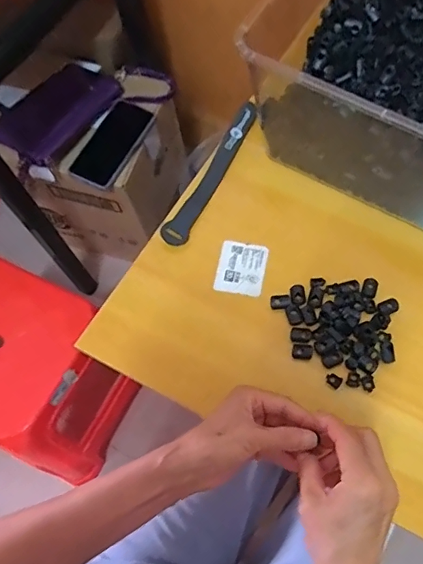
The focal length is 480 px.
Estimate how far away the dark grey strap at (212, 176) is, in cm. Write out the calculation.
Edges: (256, 110), (167, 244)
Physical span ~ 17.6 cm
Span in pixels = sqrt((256 - 167)**2 + (244 - 110)**2) = 161 px
Depth = focal length * physical span / span in pixels = 480 * 17.6 / 161 = 52.5 cm
